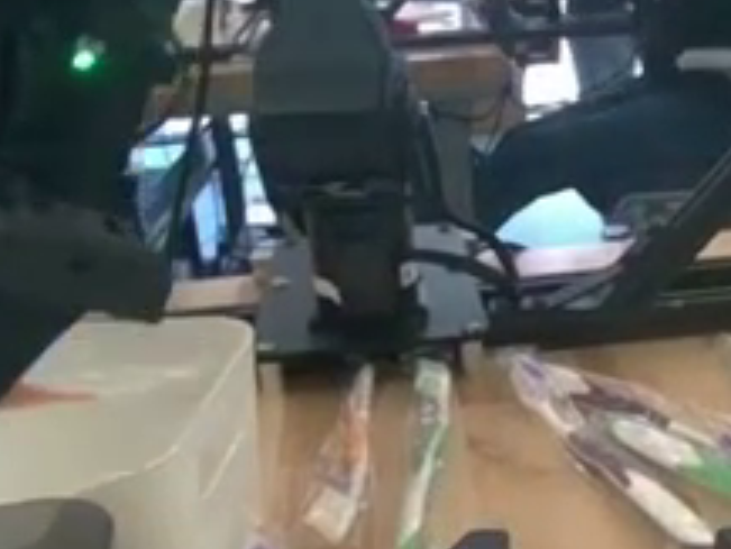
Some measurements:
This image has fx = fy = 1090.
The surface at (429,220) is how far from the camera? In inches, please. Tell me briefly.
In this image, the depth of the surface at (429,220) is roughly 24.6 in.
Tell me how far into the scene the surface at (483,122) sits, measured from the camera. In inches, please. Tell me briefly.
Measured from the camera, the surface at (483,122) is 77.8 in away.
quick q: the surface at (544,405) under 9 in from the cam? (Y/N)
N
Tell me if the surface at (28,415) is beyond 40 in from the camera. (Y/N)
N
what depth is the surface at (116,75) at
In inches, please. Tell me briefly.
The surface at (116,75) is at a depth of 13.9 in.
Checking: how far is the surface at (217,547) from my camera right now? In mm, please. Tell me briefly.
The z-distance from the camera to the surface at (217,547) is 371 mm.
